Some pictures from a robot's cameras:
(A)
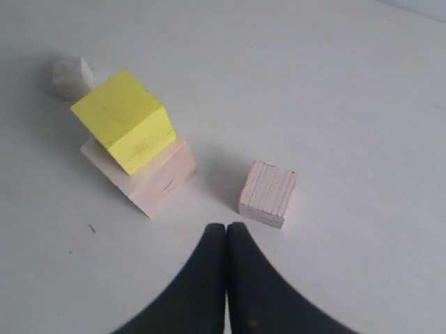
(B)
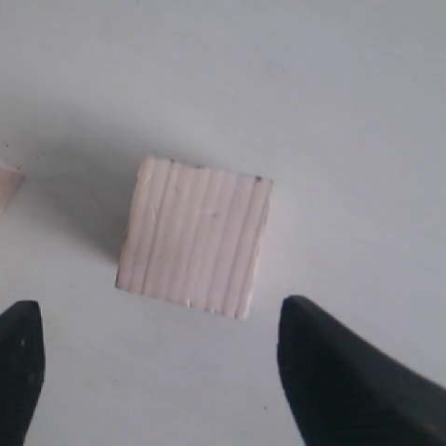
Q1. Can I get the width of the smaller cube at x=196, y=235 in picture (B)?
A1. The real width of the smaller cube at x=196, y=235 in picture (B) is roughly 4.8 centimetres.

